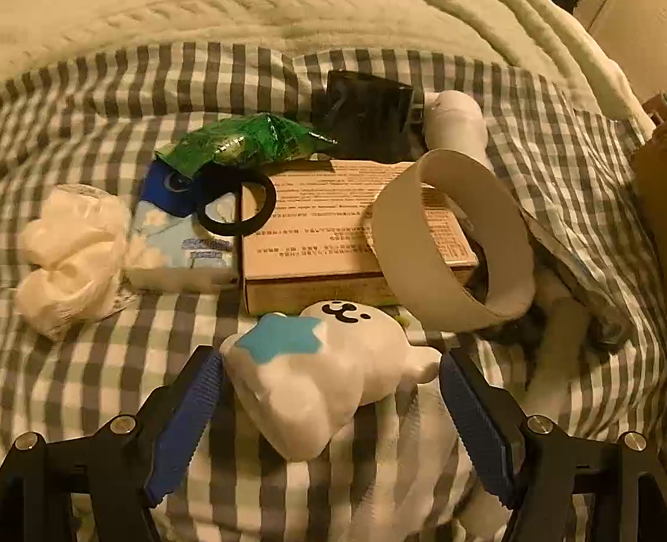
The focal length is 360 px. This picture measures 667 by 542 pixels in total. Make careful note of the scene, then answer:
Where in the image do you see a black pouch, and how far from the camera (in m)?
(368, 113), 0.190 m

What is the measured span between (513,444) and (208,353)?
90mm

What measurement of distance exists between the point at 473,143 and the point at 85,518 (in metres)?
0.287

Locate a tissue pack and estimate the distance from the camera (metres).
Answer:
[179,243], 0.148 metres

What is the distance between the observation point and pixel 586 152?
24.7 cm

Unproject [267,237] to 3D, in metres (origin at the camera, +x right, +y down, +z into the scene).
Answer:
(-0.027, -0.014, 0.149)

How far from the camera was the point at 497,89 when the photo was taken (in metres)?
0.248

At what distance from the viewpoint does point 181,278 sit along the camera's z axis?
0.487 ft

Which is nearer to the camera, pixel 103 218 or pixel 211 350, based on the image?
pixel 211 350

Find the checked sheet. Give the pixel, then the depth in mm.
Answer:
(49, 385), 115 mm

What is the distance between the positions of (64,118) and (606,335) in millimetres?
365

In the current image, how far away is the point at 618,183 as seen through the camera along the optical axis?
0.862 feet

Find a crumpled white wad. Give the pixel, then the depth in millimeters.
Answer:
(70,255), 116 millimeters

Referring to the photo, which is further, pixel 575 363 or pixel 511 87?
pixel 511 87

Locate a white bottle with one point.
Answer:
(454,119)

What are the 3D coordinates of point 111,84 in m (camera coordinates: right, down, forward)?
(-0.159, -0.132, 0.200)

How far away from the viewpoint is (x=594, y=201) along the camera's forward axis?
0.241 metres

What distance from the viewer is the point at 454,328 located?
14.9cm

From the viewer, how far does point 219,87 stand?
21.5cm

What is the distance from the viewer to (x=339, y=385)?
0.097 m

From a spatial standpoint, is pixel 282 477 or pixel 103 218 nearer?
pixel 282 477

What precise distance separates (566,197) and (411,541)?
0.260 meters

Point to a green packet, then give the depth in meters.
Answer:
[244,143], 0.149 meters
